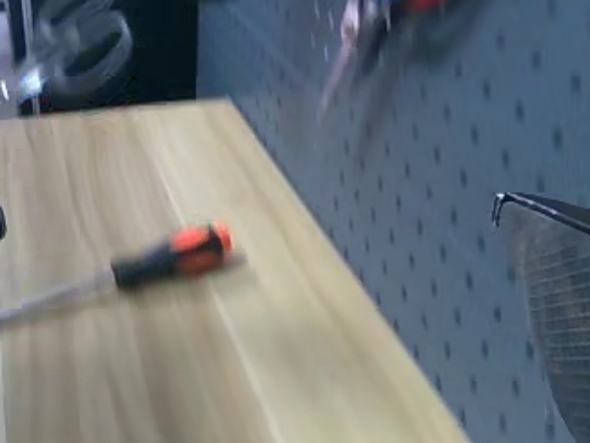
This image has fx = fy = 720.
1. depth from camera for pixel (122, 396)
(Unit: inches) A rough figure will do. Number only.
15
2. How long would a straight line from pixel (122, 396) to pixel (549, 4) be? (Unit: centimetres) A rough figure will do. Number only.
29
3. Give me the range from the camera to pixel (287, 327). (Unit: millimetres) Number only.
450
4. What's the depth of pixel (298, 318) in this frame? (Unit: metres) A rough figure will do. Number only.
0.46
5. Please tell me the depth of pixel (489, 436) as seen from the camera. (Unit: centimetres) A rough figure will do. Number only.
38
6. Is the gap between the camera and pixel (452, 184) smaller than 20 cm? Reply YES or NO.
NO
